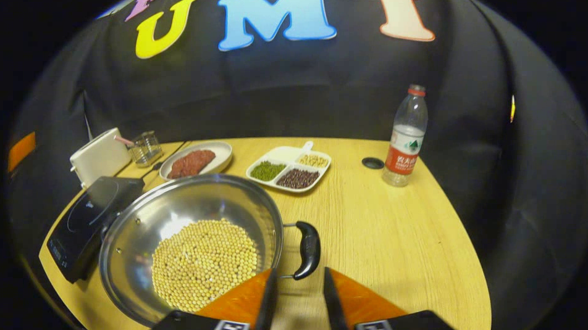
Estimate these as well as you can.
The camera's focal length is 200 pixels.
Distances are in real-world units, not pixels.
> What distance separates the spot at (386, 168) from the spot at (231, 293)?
37.4cm
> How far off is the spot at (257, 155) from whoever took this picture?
53.8cm
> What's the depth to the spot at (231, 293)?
9.4cm
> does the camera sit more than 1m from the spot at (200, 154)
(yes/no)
No
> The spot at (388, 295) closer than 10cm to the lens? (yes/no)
No
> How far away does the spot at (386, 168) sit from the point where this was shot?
37.6cm
